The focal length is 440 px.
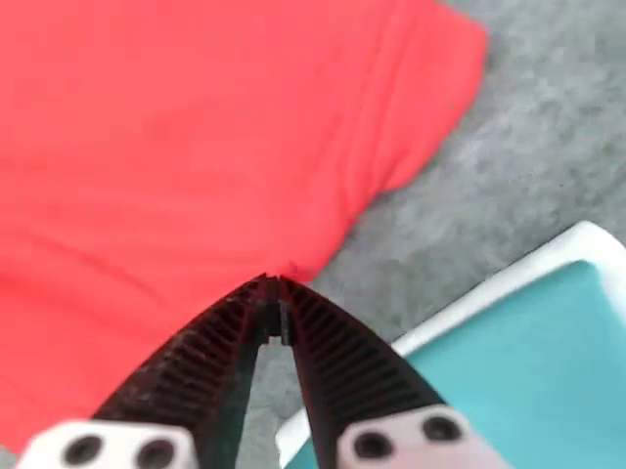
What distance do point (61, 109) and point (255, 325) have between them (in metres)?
0.083

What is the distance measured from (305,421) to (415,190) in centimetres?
9.7

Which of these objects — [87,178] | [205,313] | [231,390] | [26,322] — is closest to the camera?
[231,390]

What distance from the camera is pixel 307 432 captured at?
0.167 metres

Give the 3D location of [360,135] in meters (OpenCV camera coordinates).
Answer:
(0.016, -0.028, 0.131)

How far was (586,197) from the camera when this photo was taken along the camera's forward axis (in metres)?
0.146

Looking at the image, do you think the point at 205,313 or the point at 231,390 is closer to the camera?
the point at 231,390

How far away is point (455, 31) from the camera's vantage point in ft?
0.404

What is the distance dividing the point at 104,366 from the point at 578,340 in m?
0.165

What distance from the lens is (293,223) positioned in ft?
0.464

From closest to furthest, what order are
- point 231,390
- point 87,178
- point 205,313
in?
point 231,390 → point 205,313 → point 87,178

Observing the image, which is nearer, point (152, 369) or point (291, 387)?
point (152, 369)

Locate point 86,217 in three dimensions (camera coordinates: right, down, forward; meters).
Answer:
(-0.070, -0.004, 0.141)

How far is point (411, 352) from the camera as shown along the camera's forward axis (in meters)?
0.153

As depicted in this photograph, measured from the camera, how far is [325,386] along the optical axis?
90 millimetres

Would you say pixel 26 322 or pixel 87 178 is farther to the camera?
pixel 26 322

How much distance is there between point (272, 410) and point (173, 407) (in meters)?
0.104

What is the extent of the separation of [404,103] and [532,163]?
0.047 metres

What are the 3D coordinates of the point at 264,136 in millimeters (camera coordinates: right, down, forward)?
(-13, -27, 131)

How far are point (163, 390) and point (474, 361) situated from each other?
104 mm

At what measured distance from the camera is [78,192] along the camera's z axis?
0.452 feet

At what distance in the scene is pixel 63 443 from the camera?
0.071 m

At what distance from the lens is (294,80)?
0.410 feet
